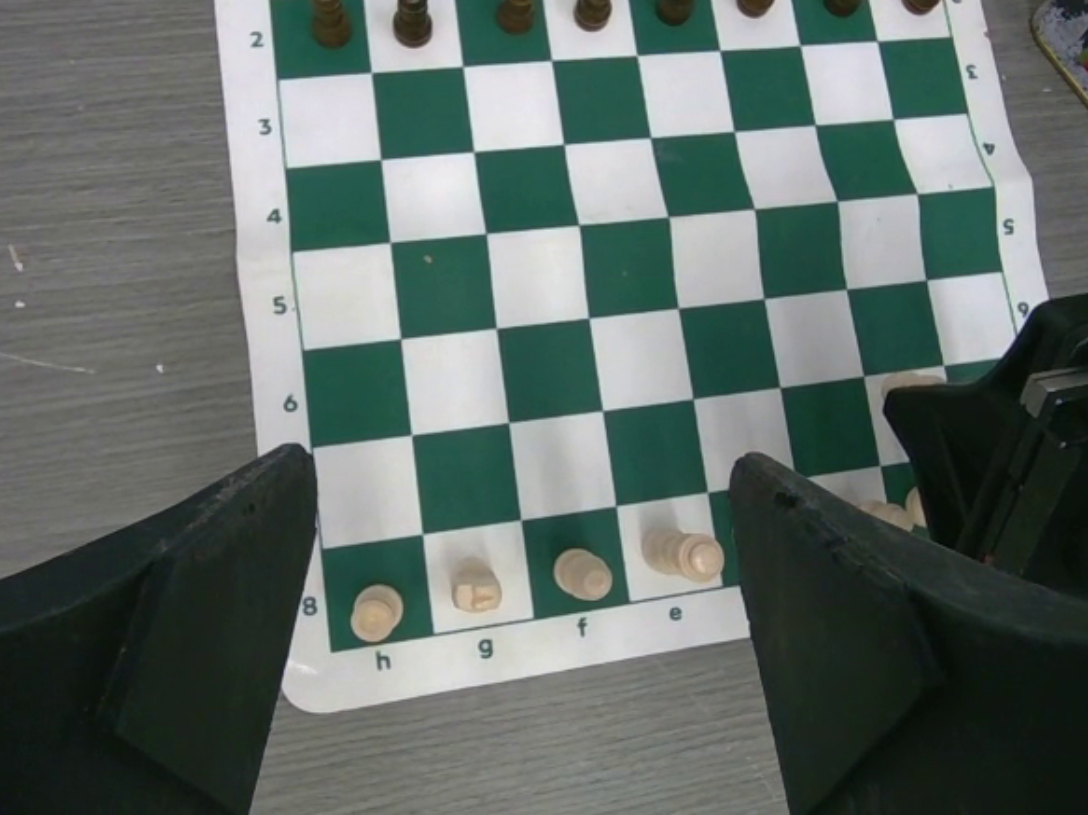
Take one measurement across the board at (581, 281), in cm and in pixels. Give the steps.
Physical size ≈ 33.1 cm
Edges: (245, 318), (1032, 232)
Size in pixels = √((1032 − 245)² + (318 − 232)²) = 792 px
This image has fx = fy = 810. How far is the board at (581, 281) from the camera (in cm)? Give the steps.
Depth = focal length × physical size ÷ size in pixels = 810 × 33.1 ÷ 792 = 33.9 cm
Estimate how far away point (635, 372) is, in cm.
31.8
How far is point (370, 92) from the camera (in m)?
0.321
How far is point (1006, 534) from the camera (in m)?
0.215
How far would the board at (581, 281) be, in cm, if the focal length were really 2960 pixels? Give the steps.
Depth = focal length × physical size ÷ size in pixels = 2960 × 33.1 ÷ 792 = 123.7 cm
